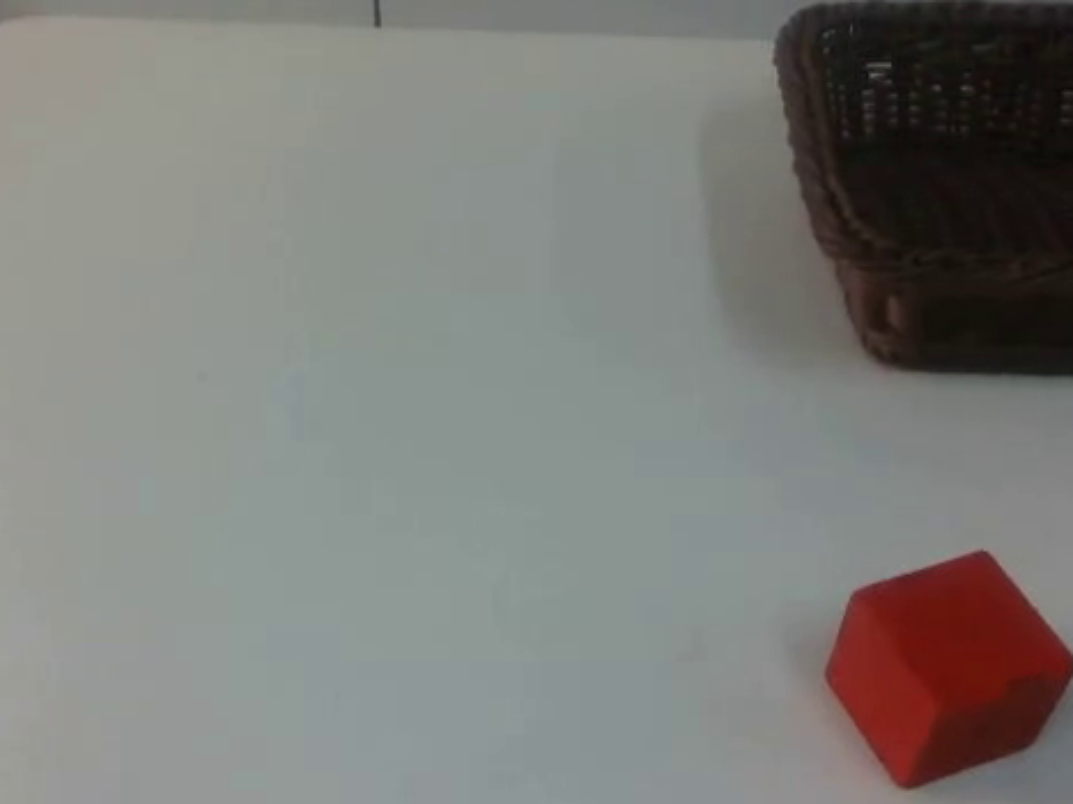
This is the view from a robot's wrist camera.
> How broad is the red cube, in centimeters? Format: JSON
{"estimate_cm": 6.5}
